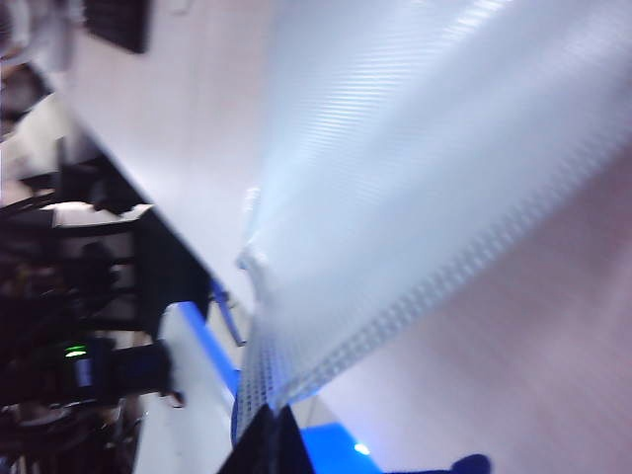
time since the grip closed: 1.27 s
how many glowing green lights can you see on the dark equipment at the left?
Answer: there's one glowing green light.
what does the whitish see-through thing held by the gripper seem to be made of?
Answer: it looks like it's made of plastic.
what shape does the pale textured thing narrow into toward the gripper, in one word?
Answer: triangle
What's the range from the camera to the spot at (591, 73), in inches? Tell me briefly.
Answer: Roughly 7.1 inches.
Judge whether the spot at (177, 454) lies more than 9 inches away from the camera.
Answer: Yes
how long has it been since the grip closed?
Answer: 1.27 seconds
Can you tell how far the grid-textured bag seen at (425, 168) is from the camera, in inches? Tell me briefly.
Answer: Roughly 9.6 inches from the viewpoint.
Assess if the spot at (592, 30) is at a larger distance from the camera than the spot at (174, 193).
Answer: No
